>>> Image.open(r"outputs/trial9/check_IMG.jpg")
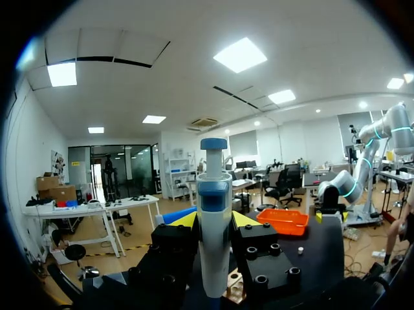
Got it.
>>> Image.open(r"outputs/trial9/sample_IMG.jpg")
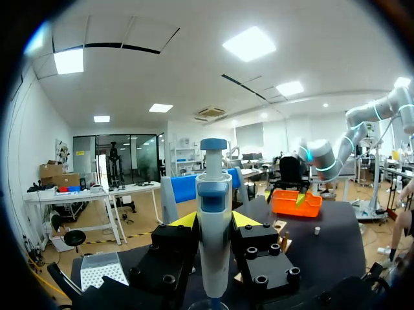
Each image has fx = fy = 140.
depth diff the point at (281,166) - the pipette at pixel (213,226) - 0.30m.
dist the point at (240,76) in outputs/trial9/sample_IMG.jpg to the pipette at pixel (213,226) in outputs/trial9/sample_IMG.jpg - 2.83m.
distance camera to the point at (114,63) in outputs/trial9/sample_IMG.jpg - 1.29m.
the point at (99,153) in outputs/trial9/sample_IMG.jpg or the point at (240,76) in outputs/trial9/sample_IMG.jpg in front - The point at (240,76) in outputs/trial9/sample_IMG.jpg.
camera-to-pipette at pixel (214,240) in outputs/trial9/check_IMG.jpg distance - 0.08m.
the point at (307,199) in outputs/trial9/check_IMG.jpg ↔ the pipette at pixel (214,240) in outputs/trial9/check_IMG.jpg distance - 2.10m.
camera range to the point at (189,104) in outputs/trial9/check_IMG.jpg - 3.09m.
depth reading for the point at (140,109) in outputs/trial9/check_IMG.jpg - 2.81m.
